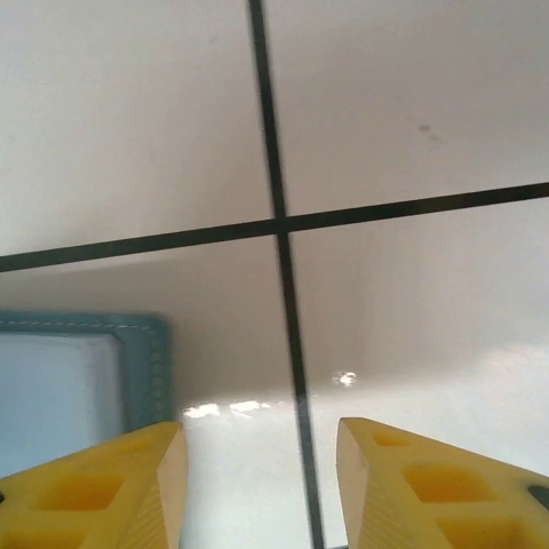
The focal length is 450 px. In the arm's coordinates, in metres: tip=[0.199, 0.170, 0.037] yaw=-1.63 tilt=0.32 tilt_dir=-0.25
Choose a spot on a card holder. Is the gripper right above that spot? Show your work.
Card holder: pixel (143, 343)
Spot straight below the gripper: (253, 388)
Gap right in the image ≈ -0.029 m
Gap up in the image ≈ 0.014 m
Image right, in the arm's axes = (cos(yaw), sin(yaw)) = (cos(-1.63), sin(-1.63)) = (-0.059, -0.998)
Image up, in the arm's axes = (-sin(yaw), cos(yaw)) = (0.998, -0.059)
Move = gap right * image right + gap up * image up = -0.029 * (-0.059, -0.998) + 0.014 * (0.998, -0.059) = (0.016, 0.028) m
Target = tip + move = (0.199, 0.170) + (0.016, 0.028) = (0.215, 0.198) m
Distance to move = sqrt(0.016^2 + 0.028^2) = 0.032 m
Lined up (within 0.02 m)? 0.032 >= 0.02, so no
